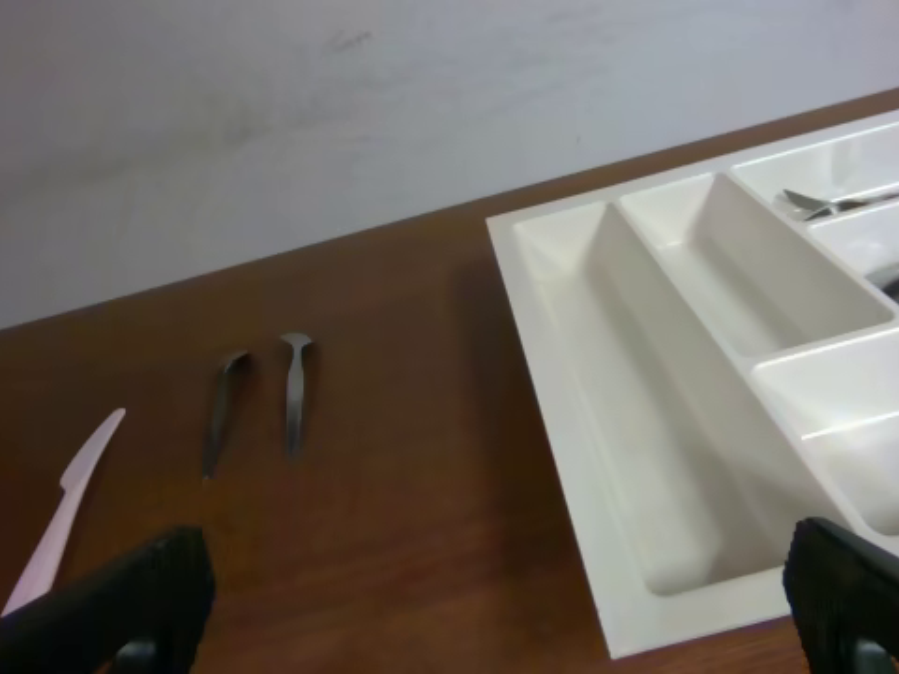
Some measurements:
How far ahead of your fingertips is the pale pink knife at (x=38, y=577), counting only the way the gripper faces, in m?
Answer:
About 0.168 meters
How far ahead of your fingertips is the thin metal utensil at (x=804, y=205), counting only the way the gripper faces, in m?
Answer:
About 0.378 meters
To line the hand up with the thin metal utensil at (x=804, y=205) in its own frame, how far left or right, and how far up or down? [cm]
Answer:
22.3 centimeters to the right / 3.6 centimeters down
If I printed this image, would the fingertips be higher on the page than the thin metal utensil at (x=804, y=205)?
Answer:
No
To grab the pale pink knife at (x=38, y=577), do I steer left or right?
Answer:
Left
